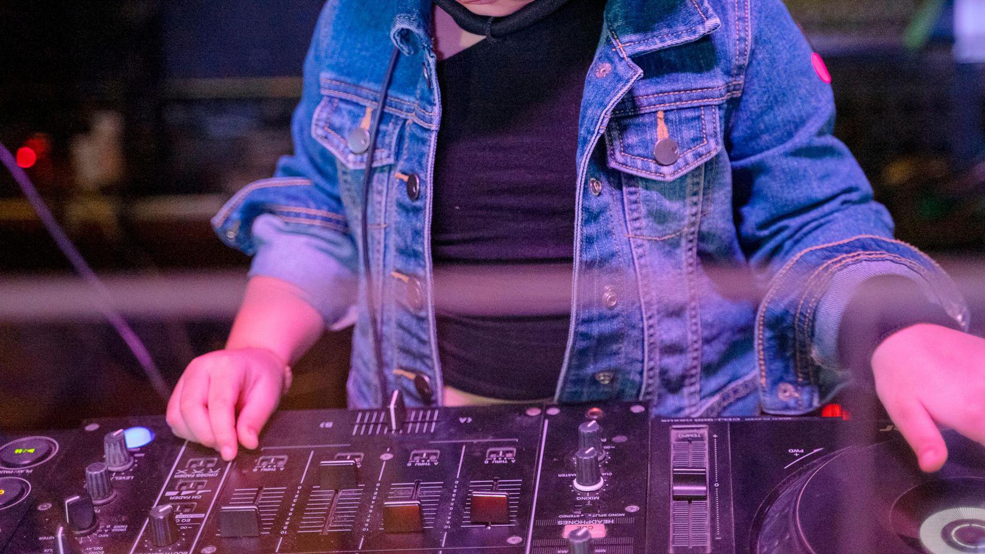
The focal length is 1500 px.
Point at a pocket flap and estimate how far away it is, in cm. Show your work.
Pixel: (663, 141)
Opposite edges: (608, 151), (718, 131)
Apparent span = sqrt((718 - 608)^2 + (151 - 131)^2) = 112 px
Actual span: about 8.1 cm
Distance from the camera = focal length * actual span / apparent span = 1500 * 8.1 / 112 = 108.5 cm
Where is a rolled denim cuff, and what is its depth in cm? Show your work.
Pixel: (824, 311)
Opposite edges: (761, 376), (910, 245)
Apparent span = sqrt((910 - 761)^2 + (376 - 245)^2) = 198 px
Actual span: about 14.0 cm
Distance from the camera = focal length * actual span / apparent span = 1500 * 14.0 / 198 = 106.1 cm
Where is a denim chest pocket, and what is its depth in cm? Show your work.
Pixel: (663, 158)
Opposite edges: (651, 240), (671, 93)
Apparent span = sqrt((671 - 651)^2 + (240 - 93)^2) = 148 px
Actual span: about 10.9 cm
Distance from the camera = focal length * actual span / apparent span = 1500 * 10.9 / 148 = 110.5 cm
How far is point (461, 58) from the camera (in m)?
1.129
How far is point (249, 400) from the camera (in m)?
1.036
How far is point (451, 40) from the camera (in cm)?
114.1
